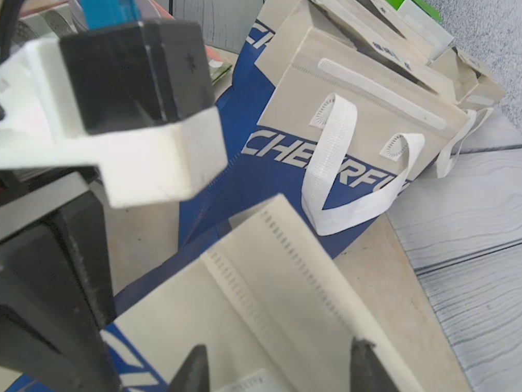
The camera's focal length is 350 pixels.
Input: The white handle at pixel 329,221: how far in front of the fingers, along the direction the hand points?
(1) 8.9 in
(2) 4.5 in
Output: (1)
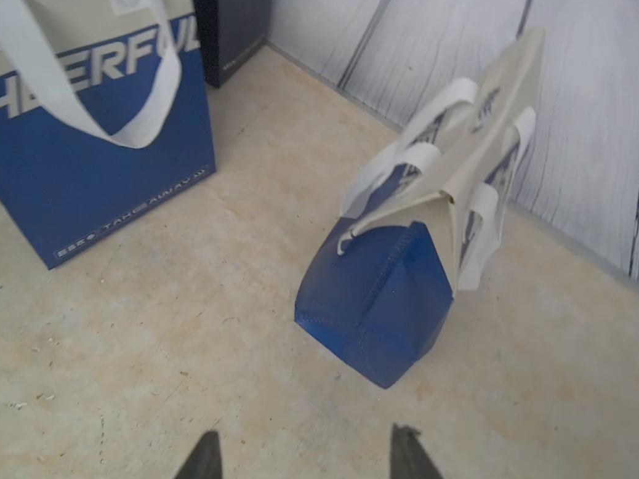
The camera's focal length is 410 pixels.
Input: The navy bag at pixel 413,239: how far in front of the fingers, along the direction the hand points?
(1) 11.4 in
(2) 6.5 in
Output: (2)
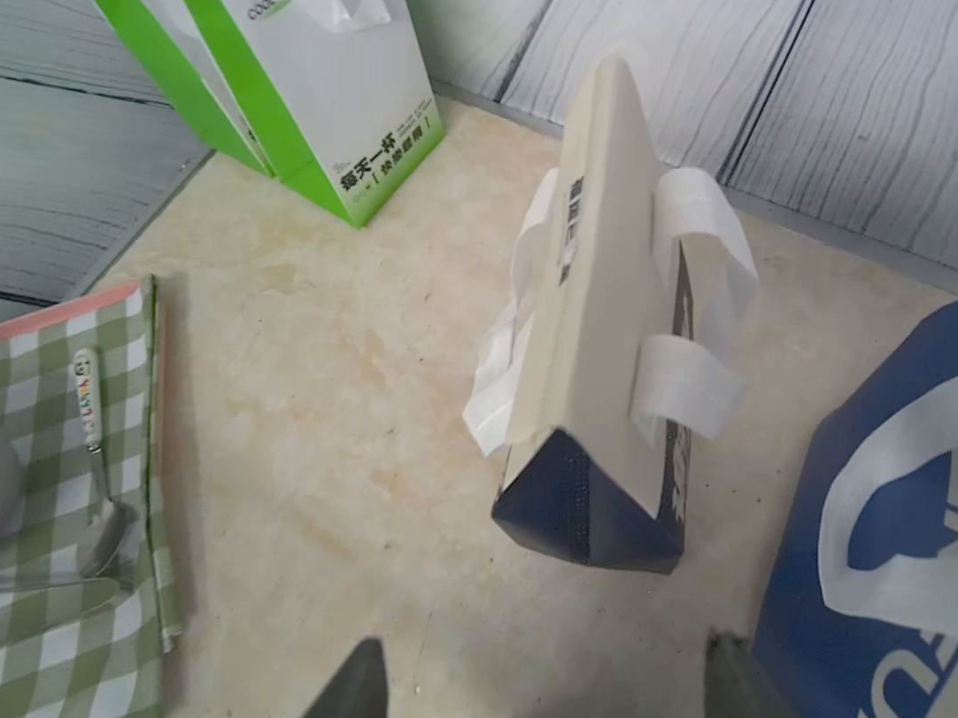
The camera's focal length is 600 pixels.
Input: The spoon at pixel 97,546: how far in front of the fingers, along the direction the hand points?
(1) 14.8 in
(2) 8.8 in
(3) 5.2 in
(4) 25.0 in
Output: (2)
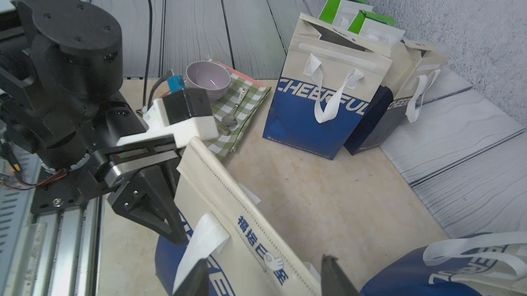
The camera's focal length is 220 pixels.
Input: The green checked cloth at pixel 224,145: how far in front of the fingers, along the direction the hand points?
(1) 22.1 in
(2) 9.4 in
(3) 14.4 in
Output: (3)
